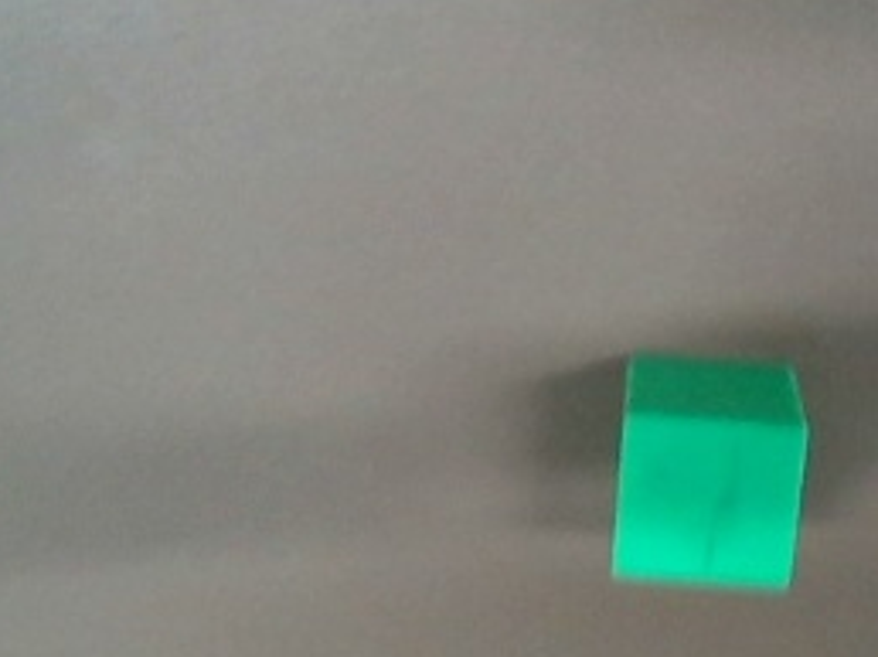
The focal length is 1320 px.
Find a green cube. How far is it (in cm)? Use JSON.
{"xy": [712, 468], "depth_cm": 24.6}
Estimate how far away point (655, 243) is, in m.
0.27
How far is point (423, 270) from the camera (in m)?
0.27
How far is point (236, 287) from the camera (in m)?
0.28
